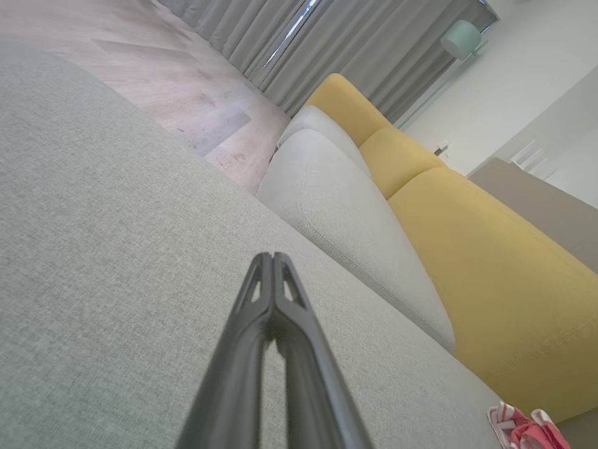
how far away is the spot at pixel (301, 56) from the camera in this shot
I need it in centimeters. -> It's 329.2 centimeters away.
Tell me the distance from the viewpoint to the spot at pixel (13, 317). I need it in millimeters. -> 121 millimeters or so.
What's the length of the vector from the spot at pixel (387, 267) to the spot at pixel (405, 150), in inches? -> Roughly 56.4 inches in a straight line.
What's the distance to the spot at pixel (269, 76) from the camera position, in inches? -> Roughly 132.9 inches.
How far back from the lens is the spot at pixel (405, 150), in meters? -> Close to 1.951 meters.
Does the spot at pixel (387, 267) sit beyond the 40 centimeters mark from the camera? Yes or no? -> Yes.
